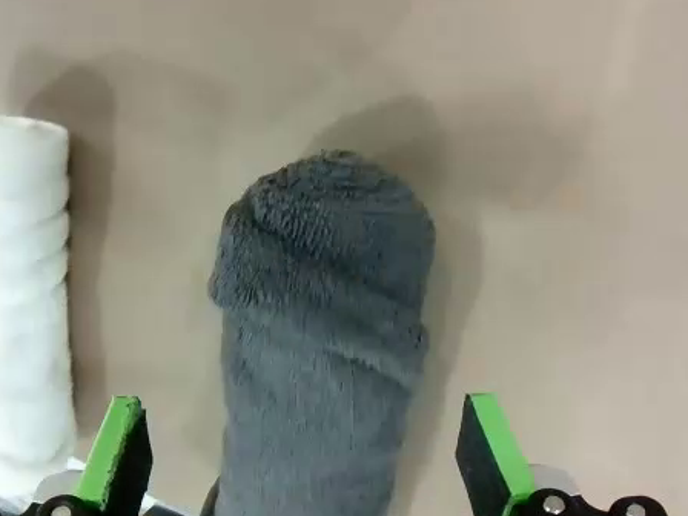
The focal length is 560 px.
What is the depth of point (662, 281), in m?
0.188
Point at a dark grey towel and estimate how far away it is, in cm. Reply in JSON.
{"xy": [324, 248], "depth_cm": 16.5}
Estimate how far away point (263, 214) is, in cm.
17.0
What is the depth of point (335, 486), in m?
0.185
